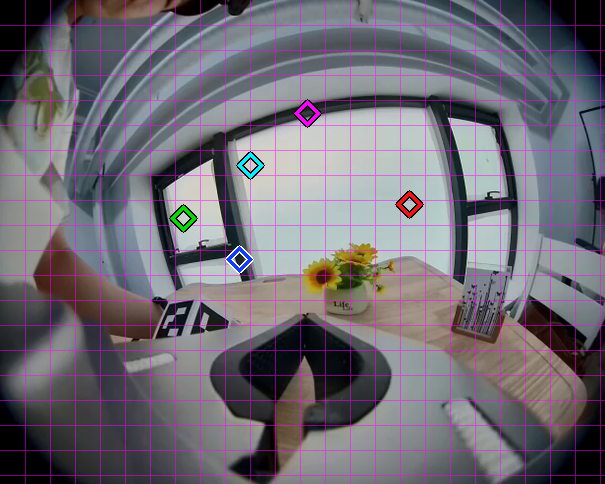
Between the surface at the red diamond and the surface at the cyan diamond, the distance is 116.9 cm.
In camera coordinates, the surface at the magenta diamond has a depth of 82.7 cm.
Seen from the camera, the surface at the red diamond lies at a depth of 88.2 cm.
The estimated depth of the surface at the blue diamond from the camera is 105.9 cm.
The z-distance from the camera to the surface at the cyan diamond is 99.7 cm.
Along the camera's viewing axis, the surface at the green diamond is 119.5 cm out.
